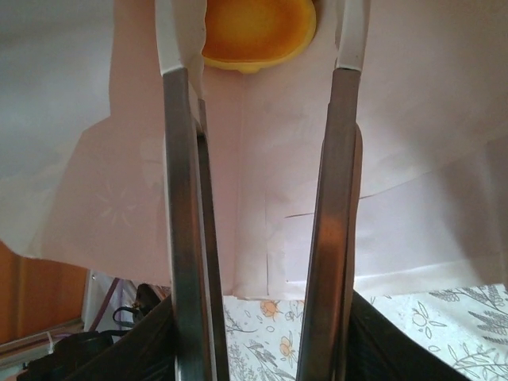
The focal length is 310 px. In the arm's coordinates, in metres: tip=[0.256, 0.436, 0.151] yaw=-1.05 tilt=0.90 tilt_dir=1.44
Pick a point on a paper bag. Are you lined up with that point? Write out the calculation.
Paper bag: pixel (413, 159)
Going straight down, the gripper lands at: (261, 296)
Offset right in the picture ≈ 0.000 m
Offset up in the picture ≈ 0.054 m
Picture right, in the arm's axes = (cos(yaw), sin(yaw)) = (cos(-1.05), sin(-1.05)) = (0.498, -0.867)
Picture up, in the arm's axes = (-sin(yaw), cos(yaw)) = (0.867, 0.498)
Move = offset right × picture right + offset up × picture up = 0.000 × (0.498, -0.867) + 0.054 × (0.867, 0.498) = (0.047, 0.027) m
Target = tip + move = (0.256, 0.436) + (0.047, 0.027) = (0.303, 0.463) m
Length of the move = √(0.047² + 0.027²) = 0.054 m
Lined up (within 0.02 m)? 0.054 ≥ 0.02, so no
